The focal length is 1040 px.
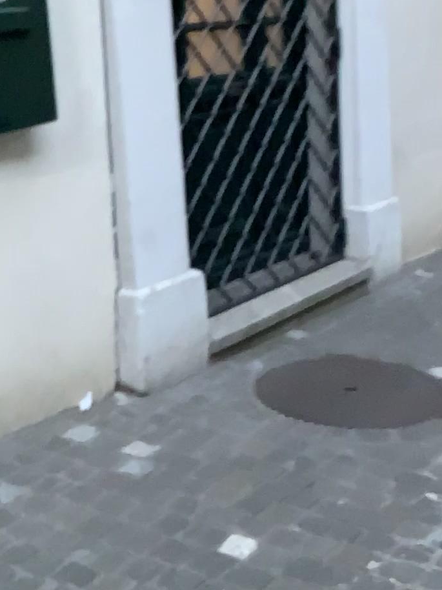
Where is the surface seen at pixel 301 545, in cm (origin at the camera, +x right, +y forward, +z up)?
(20, 271, -62)

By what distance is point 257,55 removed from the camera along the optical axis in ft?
14.8

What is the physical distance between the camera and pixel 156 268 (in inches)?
147

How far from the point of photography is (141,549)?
2.69 m

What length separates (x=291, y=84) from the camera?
4.63m

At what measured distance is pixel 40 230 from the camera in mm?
3359

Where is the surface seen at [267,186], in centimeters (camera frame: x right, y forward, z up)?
(21, 459, 48)

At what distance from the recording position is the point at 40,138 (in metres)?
3.28

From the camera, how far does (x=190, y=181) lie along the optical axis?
13.5ft

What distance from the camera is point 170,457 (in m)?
3.22

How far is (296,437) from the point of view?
3378 millimetres
